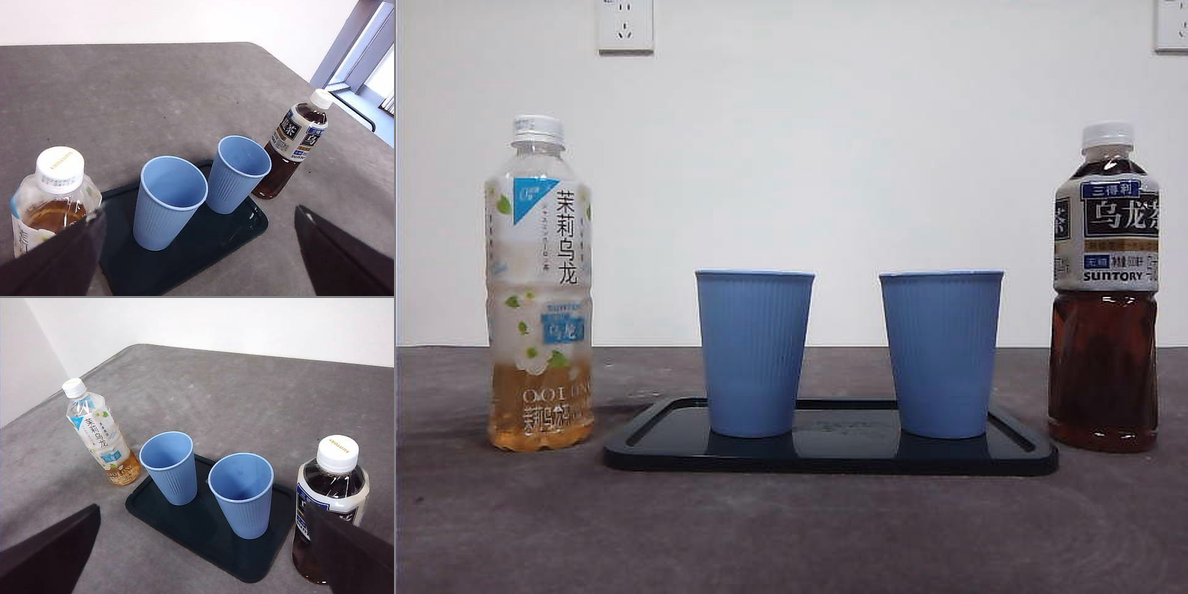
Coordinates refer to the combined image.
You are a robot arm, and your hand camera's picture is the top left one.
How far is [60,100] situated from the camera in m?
0.58

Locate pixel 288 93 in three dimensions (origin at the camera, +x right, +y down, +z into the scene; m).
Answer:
(0.271, -0.161, 0.921)

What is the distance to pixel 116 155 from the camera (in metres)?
0.53

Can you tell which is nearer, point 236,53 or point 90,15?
point 90,15

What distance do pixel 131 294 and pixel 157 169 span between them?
0.483 feet

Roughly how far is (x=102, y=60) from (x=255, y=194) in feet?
1.49

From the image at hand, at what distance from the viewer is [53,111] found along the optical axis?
553 millimetres

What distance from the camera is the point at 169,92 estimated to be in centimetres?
71.8

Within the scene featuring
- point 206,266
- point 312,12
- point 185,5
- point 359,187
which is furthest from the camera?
point 312,12

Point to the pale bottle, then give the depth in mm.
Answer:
(54, 199), 223 mm

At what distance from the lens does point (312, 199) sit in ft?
2.00

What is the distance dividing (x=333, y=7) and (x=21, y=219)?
4.694 feet

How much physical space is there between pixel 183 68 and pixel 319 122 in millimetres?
446

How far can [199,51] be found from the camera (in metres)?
0.94

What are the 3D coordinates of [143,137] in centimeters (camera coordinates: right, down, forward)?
(-9.9, -2.0, 58.1)

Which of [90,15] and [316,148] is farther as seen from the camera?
[316,148]

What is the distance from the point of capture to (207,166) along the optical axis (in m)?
0.58

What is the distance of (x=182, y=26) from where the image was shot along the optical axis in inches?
35.04
